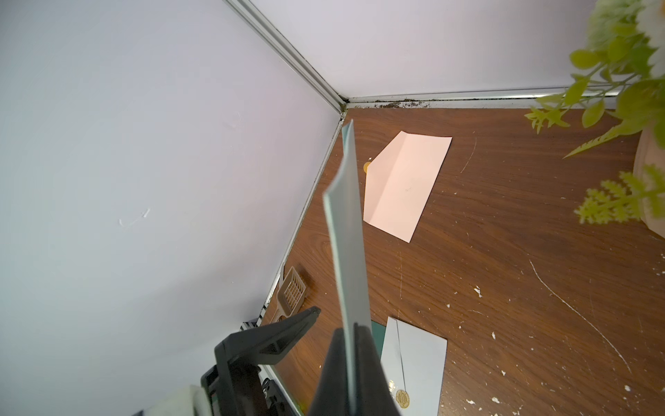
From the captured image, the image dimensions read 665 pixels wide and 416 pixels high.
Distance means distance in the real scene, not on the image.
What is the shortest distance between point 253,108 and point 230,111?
0.059 meters

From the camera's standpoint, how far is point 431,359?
390 millimetres

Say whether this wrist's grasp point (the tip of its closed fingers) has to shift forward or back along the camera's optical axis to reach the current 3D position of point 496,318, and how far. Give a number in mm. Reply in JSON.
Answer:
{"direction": "forward", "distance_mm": 265}

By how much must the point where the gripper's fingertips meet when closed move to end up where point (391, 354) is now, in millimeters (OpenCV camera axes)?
(96, 202, 336)

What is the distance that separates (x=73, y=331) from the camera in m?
0.471

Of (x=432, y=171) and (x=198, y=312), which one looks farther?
(x=198, y=312)

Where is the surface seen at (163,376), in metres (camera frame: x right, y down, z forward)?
(-0.461, 0.410, 0.606)

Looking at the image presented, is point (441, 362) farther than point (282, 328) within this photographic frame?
Yes

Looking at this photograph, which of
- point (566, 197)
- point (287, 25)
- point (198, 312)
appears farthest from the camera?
point (198, 312)

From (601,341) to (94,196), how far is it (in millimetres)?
834

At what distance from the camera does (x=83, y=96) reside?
16.14 inches

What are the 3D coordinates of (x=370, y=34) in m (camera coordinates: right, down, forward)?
(0.062, -0.322, 0.463)

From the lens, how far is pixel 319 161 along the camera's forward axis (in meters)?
0.780

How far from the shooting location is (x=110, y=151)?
44.8cm

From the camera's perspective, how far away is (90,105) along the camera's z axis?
1.370 ft

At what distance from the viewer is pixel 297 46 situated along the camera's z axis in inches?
23.14

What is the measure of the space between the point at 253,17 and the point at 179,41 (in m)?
0.165

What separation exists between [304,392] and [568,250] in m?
0.545

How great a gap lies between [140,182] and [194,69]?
0.256 m

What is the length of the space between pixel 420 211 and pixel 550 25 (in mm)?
324

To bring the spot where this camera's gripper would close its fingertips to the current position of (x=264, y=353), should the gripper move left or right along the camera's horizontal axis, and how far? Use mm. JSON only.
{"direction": "left", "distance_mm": 69}

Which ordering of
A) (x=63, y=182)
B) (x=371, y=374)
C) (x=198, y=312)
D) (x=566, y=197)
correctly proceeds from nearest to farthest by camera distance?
1. (x=371, y=374)
2. (x=566, y=197)
3. (x=63, y=182)
4. (x=198, y=312)

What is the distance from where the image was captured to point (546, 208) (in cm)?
37.2

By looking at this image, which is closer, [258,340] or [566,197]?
[258,340]

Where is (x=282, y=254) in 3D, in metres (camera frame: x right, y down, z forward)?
(-0.186, 0.141, 0.762)

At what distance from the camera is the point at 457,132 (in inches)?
20.48

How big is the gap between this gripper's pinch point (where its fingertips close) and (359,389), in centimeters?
3.2
